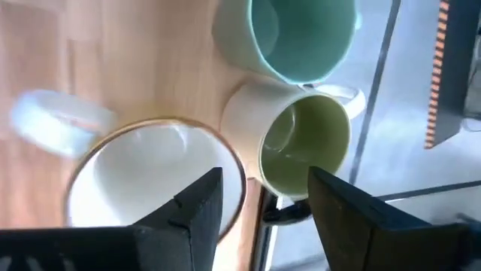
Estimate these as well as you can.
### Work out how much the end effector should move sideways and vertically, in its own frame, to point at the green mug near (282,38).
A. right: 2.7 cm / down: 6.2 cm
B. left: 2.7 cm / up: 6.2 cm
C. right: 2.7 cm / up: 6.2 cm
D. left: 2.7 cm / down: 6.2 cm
C

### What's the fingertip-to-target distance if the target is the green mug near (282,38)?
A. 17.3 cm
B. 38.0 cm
A

